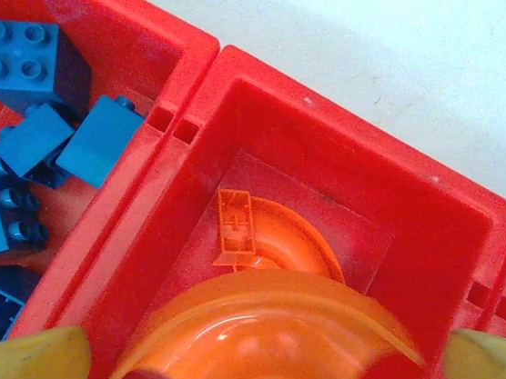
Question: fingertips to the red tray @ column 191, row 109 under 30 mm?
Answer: no

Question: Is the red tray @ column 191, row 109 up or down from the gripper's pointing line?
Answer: up

